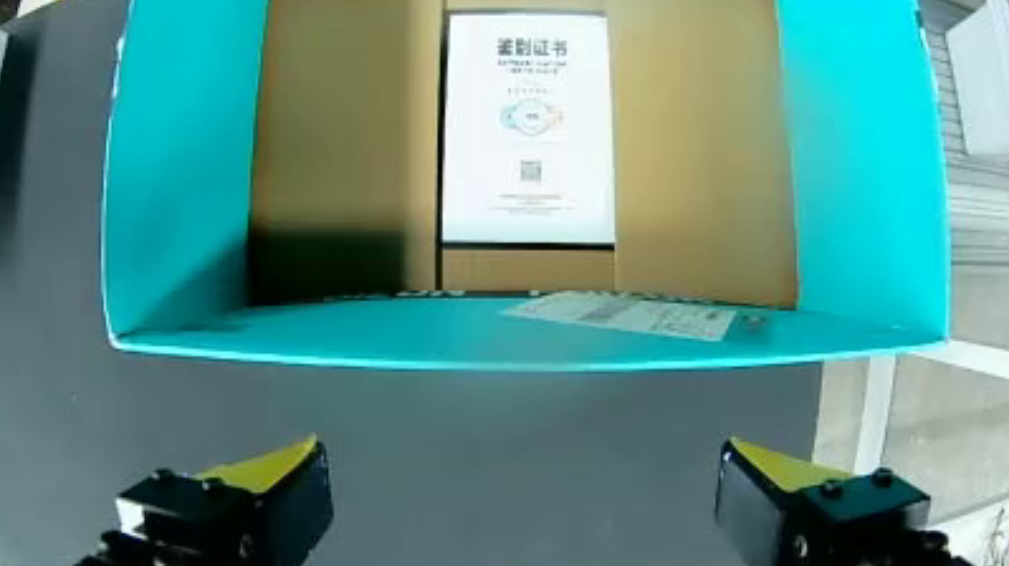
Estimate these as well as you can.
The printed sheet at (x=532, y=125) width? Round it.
Around 11 cm across.
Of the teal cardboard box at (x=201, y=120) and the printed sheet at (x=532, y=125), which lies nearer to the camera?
Looks like the teal cardboard box.
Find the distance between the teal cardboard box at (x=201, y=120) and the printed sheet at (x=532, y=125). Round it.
Close to 21 cm.
